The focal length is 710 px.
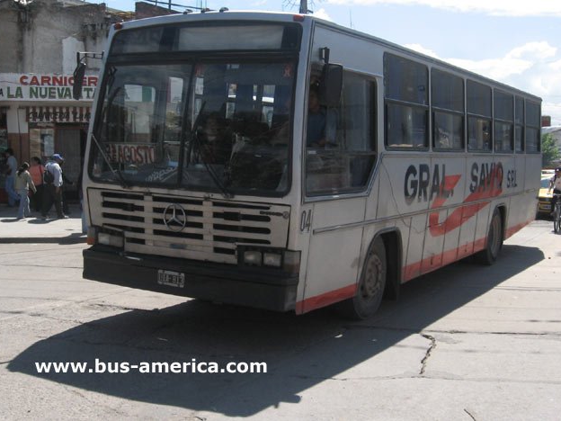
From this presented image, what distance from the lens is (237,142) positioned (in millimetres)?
6711

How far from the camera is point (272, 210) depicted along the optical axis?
6466 millimetres

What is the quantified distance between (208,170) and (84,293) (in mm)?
3709

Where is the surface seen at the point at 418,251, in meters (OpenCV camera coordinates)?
(1.81, 0.54, 9.25)

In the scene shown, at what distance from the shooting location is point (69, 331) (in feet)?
24.4

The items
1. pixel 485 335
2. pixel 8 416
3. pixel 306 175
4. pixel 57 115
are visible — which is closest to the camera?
pixel 8 416

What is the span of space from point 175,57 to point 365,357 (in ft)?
11.5

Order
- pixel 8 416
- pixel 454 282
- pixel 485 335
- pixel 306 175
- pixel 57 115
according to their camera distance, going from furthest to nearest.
pixel 57 115 > pixel 454 282 > pixel 485 335 > pixel 306 175 > pixel 8 416

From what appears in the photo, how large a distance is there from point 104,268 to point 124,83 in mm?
1949

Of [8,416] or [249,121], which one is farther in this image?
[249,121]

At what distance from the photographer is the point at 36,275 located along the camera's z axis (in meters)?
11.3

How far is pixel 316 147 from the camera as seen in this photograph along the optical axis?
682 centimetres

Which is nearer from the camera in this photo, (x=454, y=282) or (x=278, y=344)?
(x=278, y=344)

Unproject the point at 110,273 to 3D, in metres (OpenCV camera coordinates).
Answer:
(-1.75, 0.64, 7.37)

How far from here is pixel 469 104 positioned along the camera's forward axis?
11.1 metres

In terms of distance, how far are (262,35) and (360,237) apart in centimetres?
236

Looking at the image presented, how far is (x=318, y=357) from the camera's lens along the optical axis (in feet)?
22.2

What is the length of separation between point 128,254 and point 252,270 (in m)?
1.48

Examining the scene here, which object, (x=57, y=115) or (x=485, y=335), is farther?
(x=57, y=115)

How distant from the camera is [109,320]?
314 inches

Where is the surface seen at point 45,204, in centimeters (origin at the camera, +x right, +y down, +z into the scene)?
(-666, -17, 2035)

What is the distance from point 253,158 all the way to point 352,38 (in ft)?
6.24

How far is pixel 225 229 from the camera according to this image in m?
6.73
